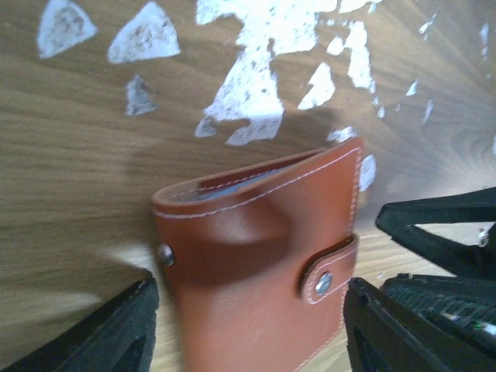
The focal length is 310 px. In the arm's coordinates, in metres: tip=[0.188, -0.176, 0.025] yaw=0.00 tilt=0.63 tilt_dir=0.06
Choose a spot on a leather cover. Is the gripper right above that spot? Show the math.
Leather cover: at (253, 234)
Spot straight below the gripper: (247, 296)
Gap right in the image ~ 0.001 m
Gap up in the image ~ 0.022 m
Image right, in the arm's axes = (cos(yaw), sin(yaw)) = (cos(0.00), sin(0.00)) = (1.000, 0.000)
Image up, in the arm's axes = (-sin(yaw), cos(yaw)) = (0.000, 1.000)
Move = gap right * image right + gap up * image up = 0.001 * (1.000, 0.000) + 0.022 * (0.000, 1.000) = (0.001, 0.022) m
Goal = tip + move = (0.188, -0.176) + (0.001, 0.022) = (0.189, -0.154) m
Distance to move = sqrt(0.001**2 + 0.022**2) = 0.022 m
Lined up (within 0.02 m)? 0.022 >= 0.02, so no
